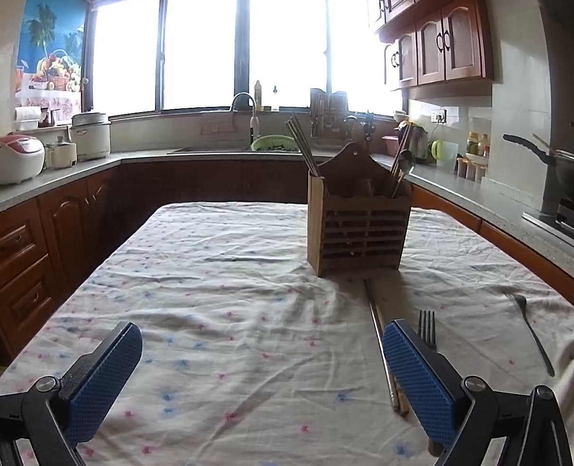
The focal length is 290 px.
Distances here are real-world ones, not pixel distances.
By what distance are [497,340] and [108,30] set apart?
2943 mm

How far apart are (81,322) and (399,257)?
17.81 inches

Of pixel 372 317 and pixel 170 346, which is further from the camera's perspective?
pixel 372 317

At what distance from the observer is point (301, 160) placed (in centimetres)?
152.0

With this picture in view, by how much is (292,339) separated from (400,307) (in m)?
0.151

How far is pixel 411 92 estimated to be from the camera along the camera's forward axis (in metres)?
1.986

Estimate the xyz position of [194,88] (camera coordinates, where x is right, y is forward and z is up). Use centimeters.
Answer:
(-69.7, 203.0, 113.4)

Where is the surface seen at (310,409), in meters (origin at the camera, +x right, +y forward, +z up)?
(0.022, 0.204, -0.140)

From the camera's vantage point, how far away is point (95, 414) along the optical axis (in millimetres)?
60

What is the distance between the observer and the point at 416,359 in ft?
0.275

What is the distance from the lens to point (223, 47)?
6.339ft

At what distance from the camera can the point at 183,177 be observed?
1.505 metres

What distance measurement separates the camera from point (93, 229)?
3.967 feet

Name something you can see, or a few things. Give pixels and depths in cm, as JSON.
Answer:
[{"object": "slatted wooden utensil holder", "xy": [358, 230], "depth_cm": 40.5}]

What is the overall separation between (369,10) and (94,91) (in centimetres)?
230.7

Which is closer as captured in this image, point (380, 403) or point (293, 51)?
point (380, 403)

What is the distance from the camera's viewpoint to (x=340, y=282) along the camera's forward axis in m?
0.399
